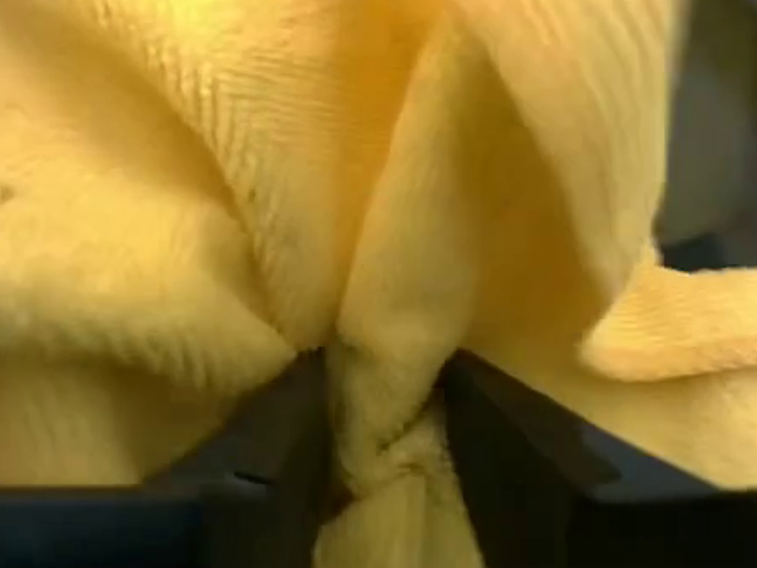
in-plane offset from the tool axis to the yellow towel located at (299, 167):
Left 0.017 m / up 0.039 m
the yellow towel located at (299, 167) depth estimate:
0.098 m
